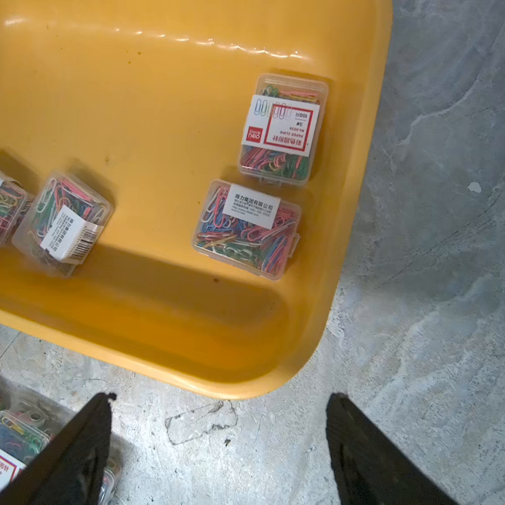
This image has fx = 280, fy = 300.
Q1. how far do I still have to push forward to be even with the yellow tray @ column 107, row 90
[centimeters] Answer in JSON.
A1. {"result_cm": 22.1}

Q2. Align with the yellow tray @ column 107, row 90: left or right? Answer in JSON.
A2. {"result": "left"}

